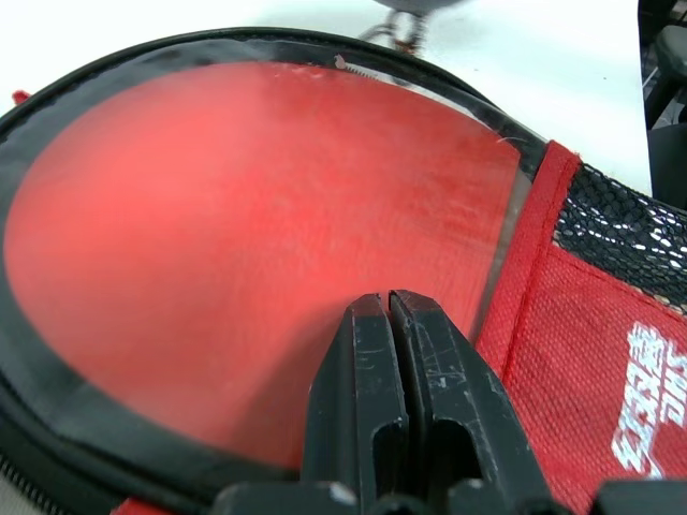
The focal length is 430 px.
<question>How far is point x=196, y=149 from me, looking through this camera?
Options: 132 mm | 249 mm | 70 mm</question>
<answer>132 mm</answer>
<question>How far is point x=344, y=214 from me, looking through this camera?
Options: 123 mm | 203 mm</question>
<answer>123 mm</answer>
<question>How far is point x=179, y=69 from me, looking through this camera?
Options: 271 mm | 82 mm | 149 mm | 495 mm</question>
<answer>149 mm</answer>
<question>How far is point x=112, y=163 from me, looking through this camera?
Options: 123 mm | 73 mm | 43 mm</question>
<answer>123 mm</answer>
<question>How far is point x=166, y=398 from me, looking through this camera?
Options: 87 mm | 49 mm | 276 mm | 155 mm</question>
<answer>87 mm</answer>
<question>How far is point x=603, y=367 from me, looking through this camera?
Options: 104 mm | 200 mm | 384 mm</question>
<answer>104 mm</answer>
